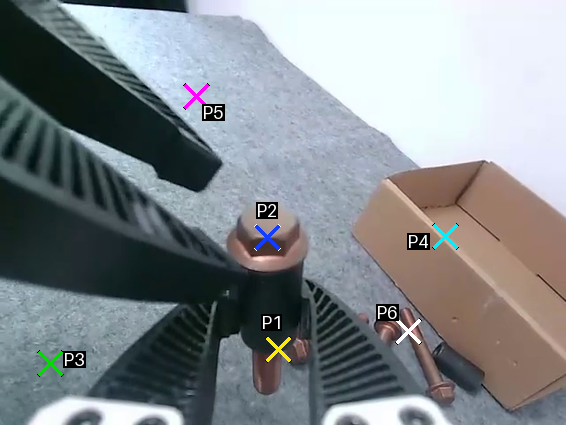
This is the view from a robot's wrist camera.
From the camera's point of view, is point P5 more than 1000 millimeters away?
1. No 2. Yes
1.
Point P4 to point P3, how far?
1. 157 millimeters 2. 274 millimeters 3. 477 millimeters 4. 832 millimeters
2.
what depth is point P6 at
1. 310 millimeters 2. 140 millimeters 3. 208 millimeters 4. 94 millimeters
1.
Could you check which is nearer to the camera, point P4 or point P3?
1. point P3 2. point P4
1.
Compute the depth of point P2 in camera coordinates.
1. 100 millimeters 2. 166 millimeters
1.
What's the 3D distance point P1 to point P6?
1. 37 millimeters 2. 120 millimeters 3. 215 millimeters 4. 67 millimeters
3.
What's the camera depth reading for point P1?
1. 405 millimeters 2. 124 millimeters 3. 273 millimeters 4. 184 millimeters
2.
